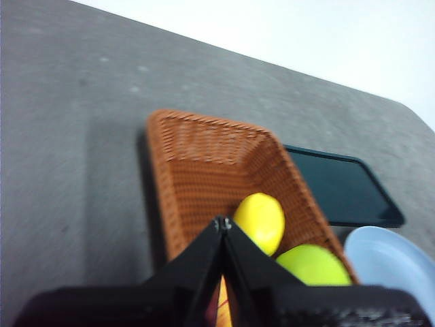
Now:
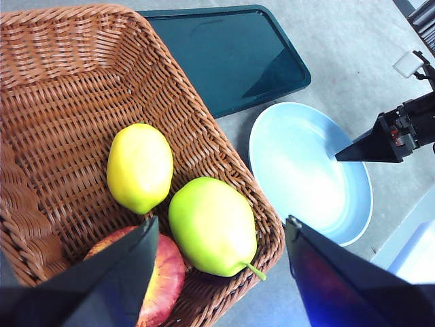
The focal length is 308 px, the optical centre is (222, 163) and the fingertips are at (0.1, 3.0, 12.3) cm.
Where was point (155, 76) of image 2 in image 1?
[277, 174]
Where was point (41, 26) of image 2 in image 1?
[215, 127]
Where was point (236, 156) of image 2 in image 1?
[336, 241]
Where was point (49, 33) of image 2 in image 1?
[217, 132]
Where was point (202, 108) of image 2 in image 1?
[311, 199]
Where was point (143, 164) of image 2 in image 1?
[263, 218]
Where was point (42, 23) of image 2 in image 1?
[216, 125]
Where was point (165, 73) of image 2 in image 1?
[285, 172]
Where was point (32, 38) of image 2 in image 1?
[207, 132]
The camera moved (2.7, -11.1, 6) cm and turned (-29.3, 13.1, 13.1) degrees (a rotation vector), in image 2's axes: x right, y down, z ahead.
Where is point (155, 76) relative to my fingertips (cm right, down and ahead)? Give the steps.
In image 1: (277, 174)
Lens distortion: small
With the camera's turn undone = (277, 174) rotated by (29.3, -13.1, -13.1) degrees = (189, 0)
Shift in y = 0 - 76 = -76 px
Pixels from centre = 0 - 163 = -163 px
Depth = (focal length · move down - pixels from centre · move ahead) / shift = (308 · (-11.1) - (-163) · 6) / (-76) = (-3418.8 - (-978)) / (-76) = -2440.8 / (-76) = 32.1 cm
Right of the camera = (x - centre x) · depth / focal length = (155 - 222) · 32.1 / 308 = -7.0 cm
Down from the camera = (y - centre y) · depth / focal length = (76 - 163) · 32.1 / 308 = -9.1 cm
Offset = (right, down, depth) - fingertips = (-7.0, -9.1, 32.1) - (0.1, 3.0, 12.3) = (-7.1, -12.1, 19.8) cm
Would closing now pinch that exact spot? no
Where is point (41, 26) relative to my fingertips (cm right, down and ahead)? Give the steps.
In image 1: (215, 127)
Lens distortion: small
With the camera's turn undone = (215, 127) rotated by (29.3, -13.1, -13.1) degrees = (100, -52)
Shift in y = -52 - 26 = -78 px
Pixels from centre = -52 - 163 = -215 px
Depth = (focal length · move down - pixels from centre · move ahead) / shift = (308 · (-11.1) - (-215) · 6) / (-78) = (-3418.8 - (-1290)) / (-78) = -2128.8 / (-78) = 27.3 cm
Right of the camera = (x - centre x) · depth / focal length = (41 - 222) · 27.3 / 308 = -16.0 cm
Down from the camera = (y - centre y) · depth / focal length = (26 - 163) · 27.3 / 308 = -12.1 cm
Offset = (right, down, depth) - fingertips = (-16.0, -12.1, 27.3) - (0.1, 3.0, 12.3) = (-16.1, -15.1, 15.0) cm
Would closing now pinch that exact spot? no
